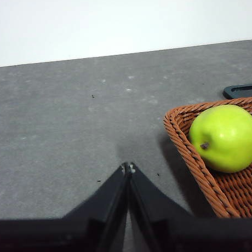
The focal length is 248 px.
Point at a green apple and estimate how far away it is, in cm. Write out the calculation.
Position in the image: (226, 137)
Opposite edges: (205, 110), (249, 165)
Apparent size = √((249 - 205)² + (165 - 110)²) = 70 px
Real size ≈ 7.2 cm
Depth = focal length · real size / apparent size = 248 · 7.2 / 70 = 25.5 cm
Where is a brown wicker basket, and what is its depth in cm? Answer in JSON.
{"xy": [206, 170], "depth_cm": 21.7}
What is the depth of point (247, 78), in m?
0.550
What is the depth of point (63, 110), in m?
0.469
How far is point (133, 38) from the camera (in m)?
0.751
